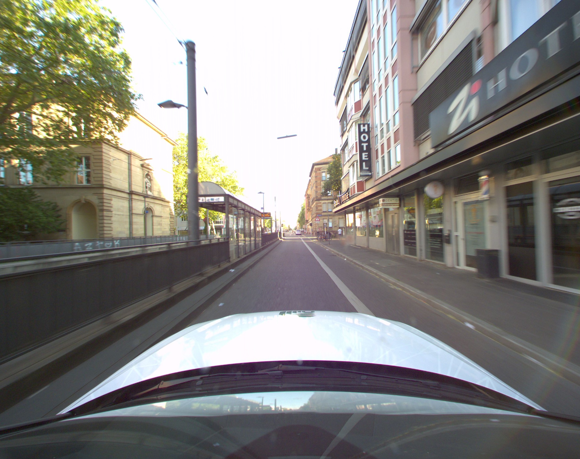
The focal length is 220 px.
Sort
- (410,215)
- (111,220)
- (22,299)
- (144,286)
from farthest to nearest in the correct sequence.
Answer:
(111,220), (410,215), (144,286), (22,299)

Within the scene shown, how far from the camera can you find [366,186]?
15399 millimetres

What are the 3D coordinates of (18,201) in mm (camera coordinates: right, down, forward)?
(-23852, -2244, 18762)

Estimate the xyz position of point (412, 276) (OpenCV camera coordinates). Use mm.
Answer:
(3559, 1431, 6538)

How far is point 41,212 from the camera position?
1914 cm

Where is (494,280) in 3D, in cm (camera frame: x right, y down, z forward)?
(504, 129, 546)

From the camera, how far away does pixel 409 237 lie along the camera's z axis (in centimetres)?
1003

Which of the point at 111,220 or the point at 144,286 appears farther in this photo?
the point at 111,220

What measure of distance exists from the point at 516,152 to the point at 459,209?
2.27 meters

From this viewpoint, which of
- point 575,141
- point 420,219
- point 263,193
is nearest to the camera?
point 575,141

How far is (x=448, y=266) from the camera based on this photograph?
24.3 feet

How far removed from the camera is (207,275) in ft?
19.1

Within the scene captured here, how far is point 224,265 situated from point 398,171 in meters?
8.13

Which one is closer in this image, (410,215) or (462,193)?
(462,193)

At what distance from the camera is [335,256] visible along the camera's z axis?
13.2m

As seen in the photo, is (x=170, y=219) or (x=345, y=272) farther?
(x=170, y=219)

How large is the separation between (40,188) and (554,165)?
114 feet

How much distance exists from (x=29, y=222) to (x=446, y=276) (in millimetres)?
28177

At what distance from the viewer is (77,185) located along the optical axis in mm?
21793

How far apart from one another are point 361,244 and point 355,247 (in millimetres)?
1099

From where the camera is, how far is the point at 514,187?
17.1ft

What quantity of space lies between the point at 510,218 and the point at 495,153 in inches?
65.9

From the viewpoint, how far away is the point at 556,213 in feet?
14.5
